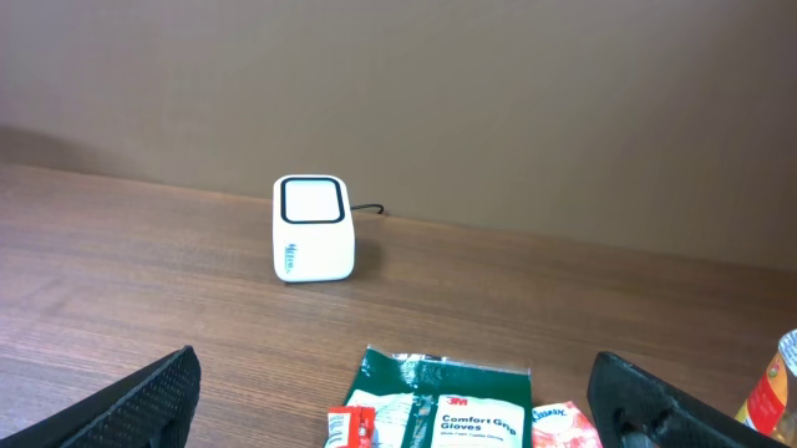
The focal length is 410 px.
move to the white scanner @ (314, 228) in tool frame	3.6 in left, 4.7 in down, 13.0 in forward
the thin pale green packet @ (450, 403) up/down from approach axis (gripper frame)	6.5 in down
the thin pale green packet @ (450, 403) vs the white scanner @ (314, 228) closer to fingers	the thin pale green packet
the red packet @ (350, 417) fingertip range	8.3 in
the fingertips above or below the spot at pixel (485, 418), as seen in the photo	above
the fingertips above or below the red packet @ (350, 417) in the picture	above
